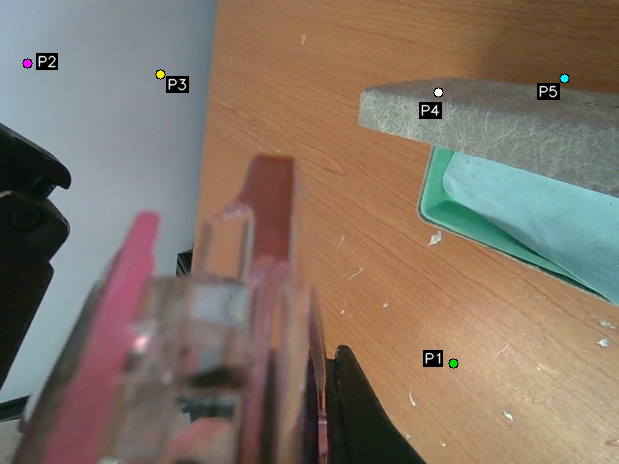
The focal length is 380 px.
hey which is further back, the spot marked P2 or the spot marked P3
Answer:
The spot marked P3
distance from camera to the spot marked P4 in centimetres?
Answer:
15 centimeters
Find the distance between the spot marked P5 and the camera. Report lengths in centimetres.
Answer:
17 centimeters
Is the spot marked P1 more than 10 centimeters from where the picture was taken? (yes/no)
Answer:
Yes
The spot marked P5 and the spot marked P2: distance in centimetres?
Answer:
59 centimeters
